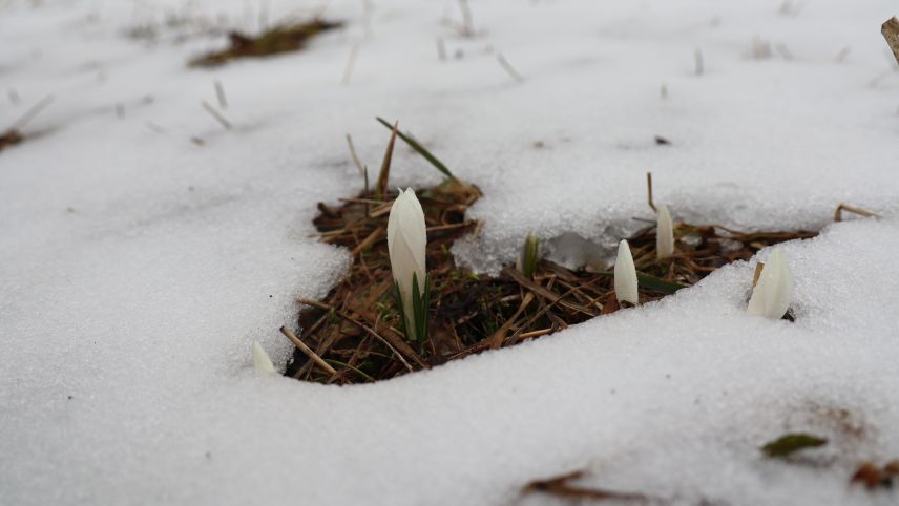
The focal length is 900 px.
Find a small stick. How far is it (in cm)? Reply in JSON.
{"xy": [370, 332], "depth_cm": 28.3}
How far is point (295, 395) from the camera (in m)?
0.244
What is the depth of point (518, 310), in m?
0.291
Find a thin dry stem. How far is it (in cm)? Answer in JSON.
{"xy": [308, 351], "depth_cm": 26.9}
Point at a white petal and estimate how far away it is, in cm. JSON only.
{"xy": [408, 247], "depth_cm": 26.9}
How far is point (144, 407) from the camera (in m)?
0.245
